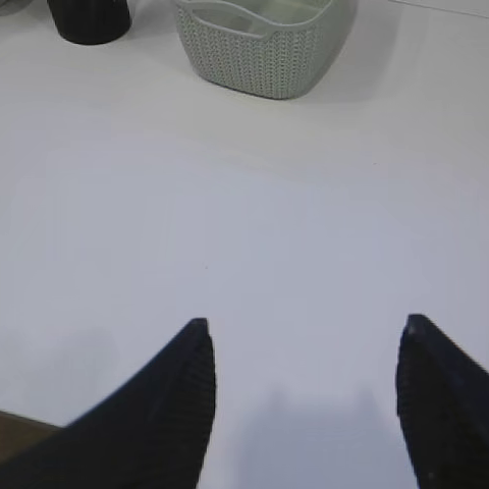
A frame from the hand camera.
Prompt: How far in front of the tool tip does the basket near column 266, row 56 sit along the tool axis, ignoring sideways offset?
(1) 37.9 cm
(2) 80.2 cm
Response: (1)

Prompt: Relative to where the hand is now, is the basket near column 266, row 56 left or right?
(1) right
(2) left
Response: (2)

